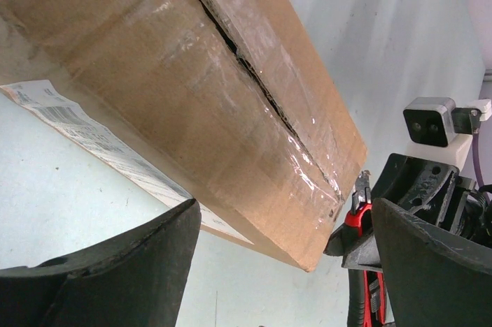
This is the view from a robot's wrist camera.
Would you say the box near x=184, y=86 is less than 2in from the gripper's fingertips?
No.

